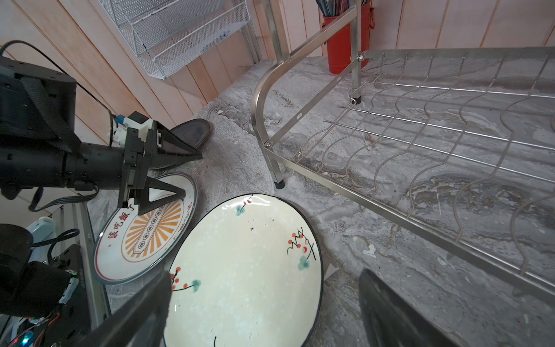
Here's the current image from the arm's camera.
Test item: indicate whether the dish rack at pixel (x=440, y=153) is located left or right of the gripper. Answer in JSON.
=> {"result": "right"}
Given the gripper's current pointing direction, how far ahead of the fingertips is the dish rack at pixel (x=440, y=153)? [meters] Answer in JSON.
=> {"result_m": 0.175}
